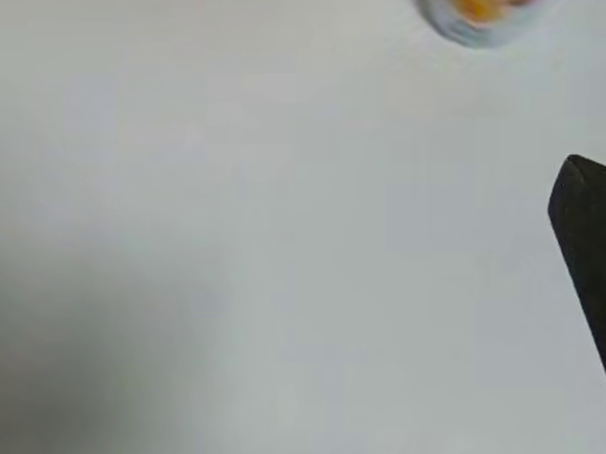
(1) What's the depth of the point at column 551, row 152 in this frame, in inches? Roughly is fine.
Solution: roughly 17 inches
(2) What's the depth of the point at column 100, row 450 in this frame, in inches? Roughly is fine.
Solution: roughly 13 inches
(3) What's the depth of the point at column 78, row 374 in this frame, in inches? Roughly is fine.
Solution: roughly 13 inches
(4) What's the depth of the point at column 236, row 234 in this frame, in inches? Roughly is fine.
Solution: roughly 15 inches
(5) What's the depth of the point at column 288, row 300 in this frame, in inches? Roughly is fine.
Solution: roughly 15 inches
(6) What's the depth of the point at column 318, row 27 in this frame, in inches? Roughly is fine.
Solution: roughly 17 inches
